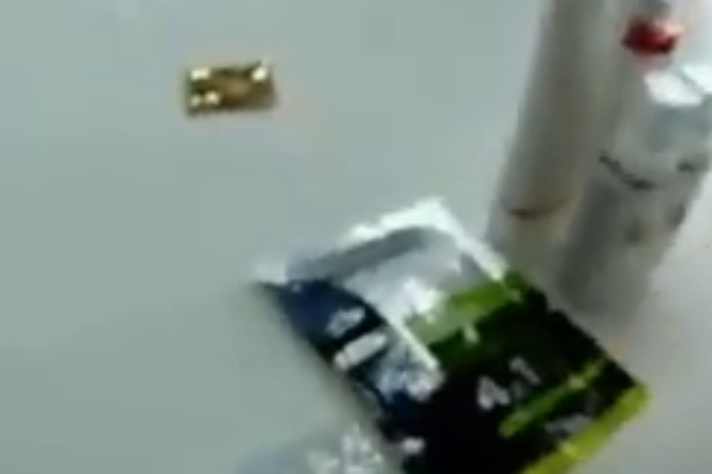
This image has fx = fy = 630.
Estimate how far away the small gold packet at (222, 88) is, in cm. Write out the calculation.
Actual span ≈ 6.6 cm
Endpoints: (185, 92), (276, 83)
Span in the image = √((276 - 185)² + (92 - 83)²) = 91 px
Depth = focal length × actual span / span in the image = 630 × 6.6 / 91 = 45.7 cm
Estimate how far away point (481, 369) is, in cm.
26.9
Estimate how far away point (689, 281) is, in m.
0.338
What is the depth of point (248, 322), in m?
0.278
